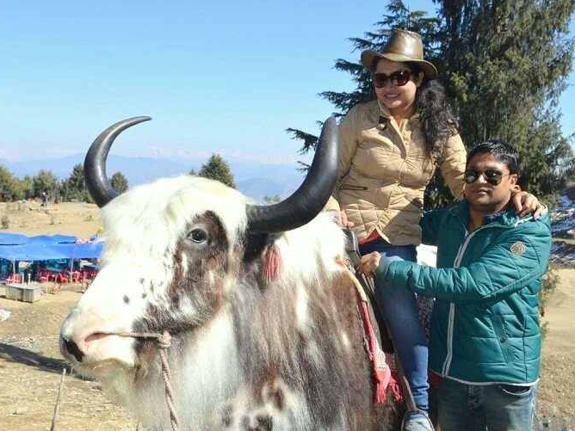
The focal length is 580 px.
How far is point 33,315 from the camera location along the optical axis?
18020 millimetres

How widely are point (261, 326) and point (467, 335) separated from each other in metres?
1.11

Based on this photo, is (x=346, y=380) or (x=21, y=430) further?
(x=21, y=430)

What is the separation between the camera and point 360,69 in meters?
14.8

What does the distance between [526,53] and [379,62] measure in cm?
1171

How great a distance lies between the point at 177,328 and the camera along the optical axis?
2453 mm

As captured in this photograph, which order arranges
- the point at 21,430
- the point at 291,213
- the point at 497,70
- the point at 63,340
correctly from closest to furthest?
the point at 63,340 → the point at 291,213 → the point at 21,430 → the point at 497,70

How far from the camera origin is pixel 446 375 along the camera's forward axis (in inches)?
122

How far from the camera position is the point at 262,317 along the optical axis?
2.73 m

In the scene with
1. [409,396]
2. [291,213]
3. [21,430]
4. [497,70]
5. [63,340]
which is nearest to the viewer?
[63,340]

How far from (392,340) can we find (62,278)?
2319cm

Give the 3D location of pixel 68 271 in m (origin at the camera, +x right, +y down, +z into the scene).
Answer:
(-9.41, 2.41, 25.11)

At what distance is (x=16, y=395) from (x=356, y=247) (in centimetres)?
832

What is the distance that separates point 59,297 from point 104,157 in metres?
19.8

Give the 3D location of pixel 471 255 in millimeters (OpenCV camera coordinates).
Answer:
(969, 213, 3063)

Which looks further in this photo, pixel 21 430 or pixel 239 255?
pixel 21 430

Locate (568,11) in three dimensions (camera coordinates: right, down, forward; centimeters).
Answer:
(659, -478, 1359)

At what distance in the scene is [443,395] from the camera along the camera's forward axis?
10.4ft

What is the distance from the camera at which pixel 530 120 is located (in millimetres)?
13383

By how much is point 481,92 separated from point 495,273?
36.8ft

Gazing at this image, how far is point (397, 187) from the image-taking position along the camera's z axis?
335 centimetres

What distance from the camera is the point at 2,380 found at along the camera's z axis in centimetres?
1029
